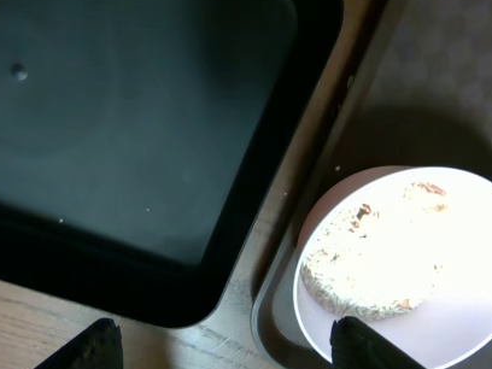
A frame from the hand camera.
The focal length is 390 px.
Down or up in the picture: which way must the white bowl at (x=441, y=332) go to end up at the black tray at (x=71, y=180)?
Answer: Up
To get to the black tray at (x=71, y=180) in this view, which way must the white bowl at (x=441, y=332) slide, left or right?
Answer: Left
